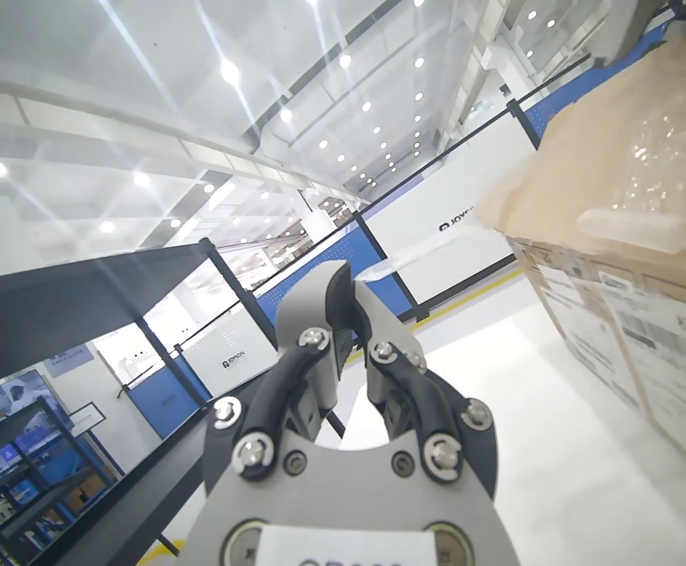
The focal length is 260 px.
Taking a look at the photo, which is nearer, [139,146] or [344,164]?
[139,146]

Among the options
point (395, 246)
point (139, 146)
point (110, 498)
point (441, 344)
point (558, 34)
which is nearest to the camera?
point (110, 498)

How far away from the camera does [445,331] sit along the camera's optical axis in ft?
6.31

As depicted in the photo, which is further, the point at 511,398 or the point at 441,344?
the point at 441,344

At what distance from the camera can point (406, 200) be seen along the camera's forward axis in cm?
223.9

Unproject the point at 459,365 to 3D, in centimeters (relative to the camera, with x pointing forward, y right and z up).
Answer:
(38.7, 16.7, -12.4)

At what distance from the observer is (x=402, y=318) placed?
2.49 m

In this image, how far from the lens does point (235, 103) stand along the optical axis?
3.87 metres

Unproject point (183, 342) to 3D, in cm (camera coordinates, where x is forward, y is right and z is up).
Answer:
(313.4, -207.5, -73.7)

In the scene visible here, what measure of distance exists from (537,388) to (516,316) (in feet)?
0.53

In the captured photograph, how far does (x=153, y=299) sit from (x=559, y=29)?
8023 millimetres

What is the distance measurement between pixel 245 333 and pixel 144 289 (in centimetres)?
252.3

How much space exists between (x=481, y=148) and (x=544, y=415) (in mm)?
2328

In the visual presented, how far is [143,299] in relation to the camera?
0.59m

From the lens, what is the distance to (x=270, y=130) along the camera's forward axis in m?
4.73

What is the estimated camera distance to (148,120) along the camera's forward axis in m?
3.18

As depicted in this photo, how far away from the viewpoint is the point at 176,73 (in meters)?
2.96

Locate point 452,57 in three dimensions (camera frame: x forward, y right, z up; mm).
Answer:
(5134, 2172, 4802)

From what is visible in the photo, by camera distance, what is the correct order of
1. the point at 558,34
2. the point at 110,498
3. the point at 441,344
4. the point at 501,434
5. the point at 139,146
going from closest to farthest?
the point at 501,434, the point at 110,498, the point at 441,344, the point at 139,146, the point at 558,34

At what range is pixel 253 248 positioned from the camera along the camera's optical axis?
6.15 metres

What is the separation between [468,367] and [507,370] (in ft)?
0.19

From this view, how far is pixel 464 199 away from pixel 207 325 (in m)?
3.03

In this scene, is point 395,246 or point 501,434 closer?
point 501,434
